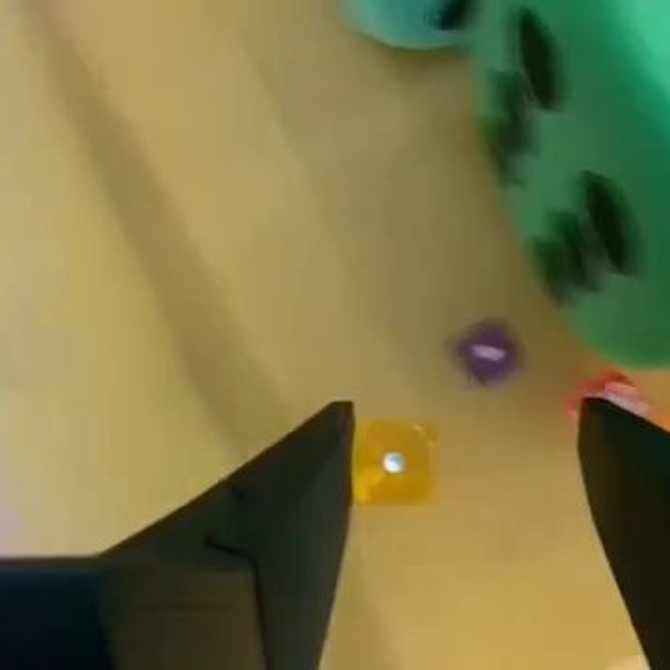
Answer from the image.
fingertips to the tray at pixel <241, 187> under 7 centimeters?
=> no
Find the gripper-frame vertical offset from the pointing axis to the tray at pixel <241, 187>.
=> up by 3.6 centimeters
